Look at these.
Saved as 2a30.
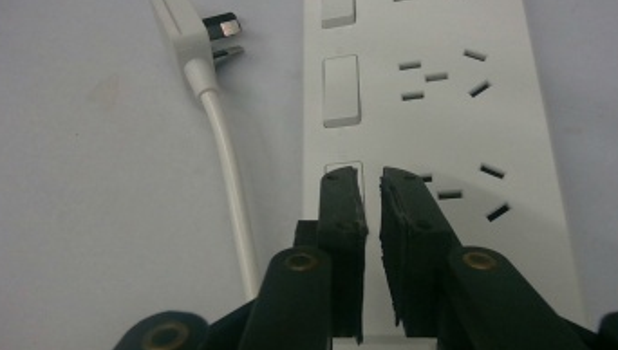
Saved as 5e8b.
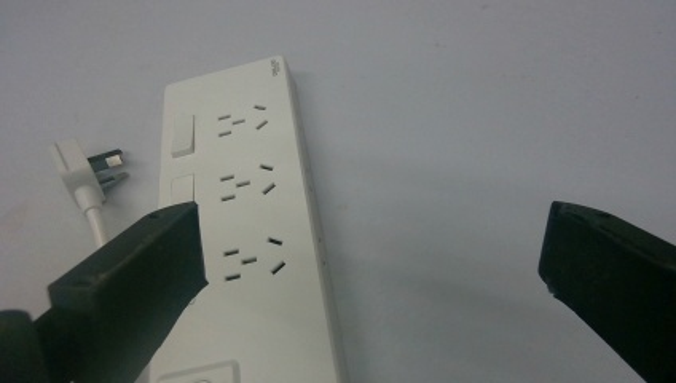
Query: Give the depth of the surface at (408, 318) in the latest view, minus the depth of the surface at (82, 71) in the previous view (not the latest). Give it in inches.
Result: -2.2
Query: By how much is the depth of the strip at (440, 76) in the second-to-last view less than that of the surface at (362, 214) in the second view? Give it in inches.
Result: 2.4
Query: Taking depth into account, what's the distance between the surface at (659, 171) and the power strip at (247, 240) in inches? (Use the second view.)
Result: 8.9
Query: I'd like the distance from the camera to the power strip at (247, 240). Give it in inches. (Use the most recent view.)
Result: 7.0
